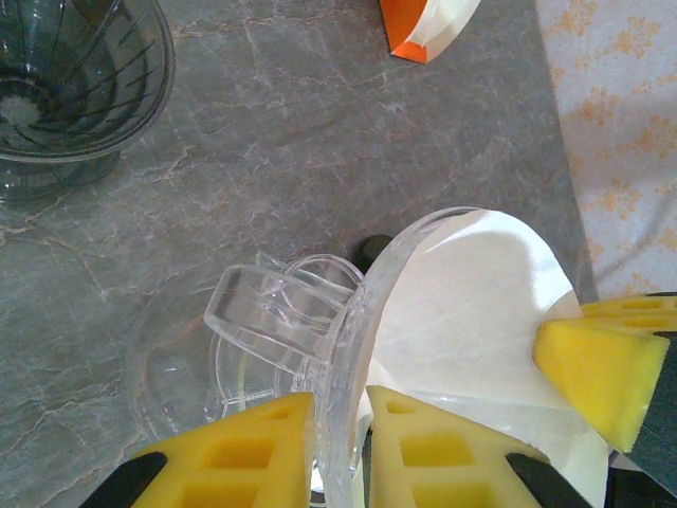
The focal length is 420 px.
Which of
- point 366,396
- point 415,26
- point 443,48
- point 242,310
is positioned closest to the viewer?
point 366,396

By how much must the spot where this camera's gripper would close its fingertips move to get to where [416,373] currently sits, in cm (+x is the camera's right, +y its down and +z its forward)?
(2.7, 0.6, 4.8)

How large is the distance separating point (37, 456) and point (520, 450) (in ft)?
0.74

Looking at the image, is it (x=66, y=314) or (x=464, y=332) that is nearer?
(x=464, y=332)

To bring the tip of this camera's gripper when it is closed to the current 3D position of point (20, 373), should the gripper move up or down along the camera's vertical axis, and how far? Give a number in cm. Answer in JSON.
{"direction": "down", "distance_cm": 2.1}

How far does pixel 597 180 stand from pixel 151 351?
26.32 inches

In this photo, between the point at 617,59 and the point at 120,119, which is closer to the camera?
the point at 120,119

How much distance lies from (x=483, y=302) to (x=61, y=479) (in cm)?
21.3

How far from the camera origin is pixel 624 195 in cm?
60.9

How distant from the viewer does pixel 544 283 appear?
135 mm

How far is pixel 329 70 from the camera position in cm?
34.4

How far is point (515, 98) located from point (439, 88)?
0.530 feet

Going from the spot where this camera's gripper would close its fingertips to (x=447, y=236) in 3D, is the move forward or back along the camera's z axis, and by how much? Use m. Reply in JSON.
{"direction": "forward", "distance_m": 0.021}

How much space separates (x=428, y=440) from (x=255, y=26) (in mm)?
318

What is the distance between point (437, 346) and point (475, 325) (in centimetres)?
1.5

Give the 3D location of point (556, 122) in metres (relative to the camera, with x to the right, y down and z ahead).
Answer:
(0.327, -0.194, 0.603)

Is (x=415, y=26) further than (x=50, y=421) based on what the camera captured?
Yes

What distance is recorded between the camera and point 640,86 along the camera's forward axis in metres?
0.58

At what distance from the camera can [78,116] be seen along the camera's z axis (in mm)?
198

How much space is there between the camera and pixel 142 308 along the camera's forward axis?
232 mm

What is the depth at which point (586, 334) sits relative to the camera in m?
0.12

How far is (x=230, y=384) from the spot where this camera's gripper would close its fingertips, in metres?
0.18

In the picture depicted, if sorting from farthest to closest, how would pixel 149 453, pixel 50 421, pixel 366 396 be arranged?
1. pixel 50 421
2. pixel 366 396
3. pixel 149 453

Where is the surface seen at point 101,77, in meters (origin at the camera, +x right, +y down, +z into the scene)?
(-0.109, -0.083, 0.194)

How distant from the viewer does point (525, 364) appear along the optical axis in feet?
0.48

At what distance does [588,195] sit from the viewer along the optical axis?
64.6cm

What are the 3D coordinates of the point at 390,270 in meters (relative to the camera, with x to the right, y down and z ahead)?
(0.014, 0.004, 0.100)
